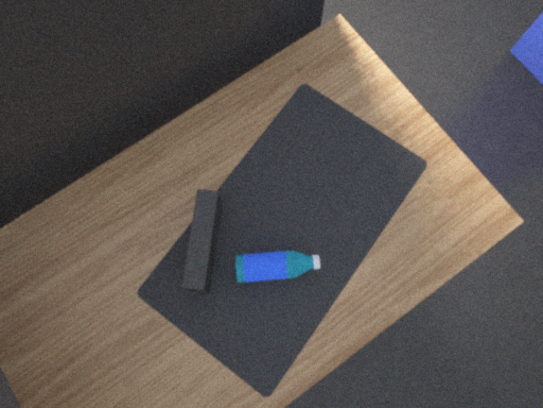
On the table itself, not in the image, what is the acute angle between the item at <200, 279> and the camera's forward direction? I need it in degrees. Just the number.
9
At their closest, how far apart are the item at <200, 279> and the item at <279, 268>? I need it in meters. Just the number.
0.049
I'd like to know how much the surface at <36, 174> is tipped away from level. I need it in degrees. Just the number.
90
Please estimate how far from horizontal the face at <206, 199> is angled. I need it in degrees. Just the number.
0
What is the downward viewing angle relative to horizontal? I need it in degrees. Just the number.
75
